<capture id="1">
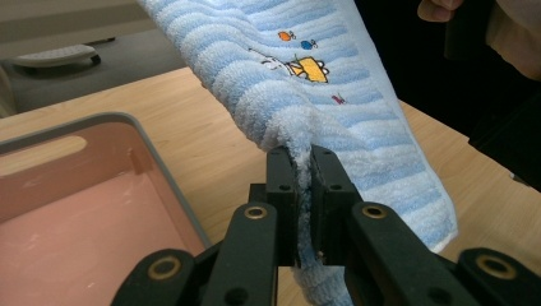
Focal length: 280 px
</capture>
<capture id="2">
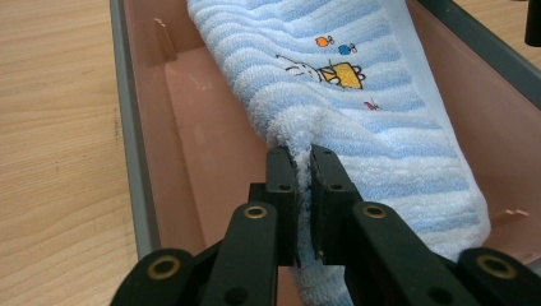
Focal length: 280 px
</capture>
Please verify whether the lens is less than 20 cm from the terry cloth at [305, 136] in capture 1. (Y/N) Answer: Y
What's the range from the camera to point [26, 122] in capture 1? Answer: approximately 41.5 cm
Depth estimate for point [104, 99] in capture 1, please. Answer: approximately 46.6 cm
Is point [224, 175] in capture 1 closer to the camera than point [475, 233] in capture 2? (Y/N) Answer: N
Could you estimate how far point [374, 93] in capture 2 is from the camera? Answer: approximately 17.2 cm
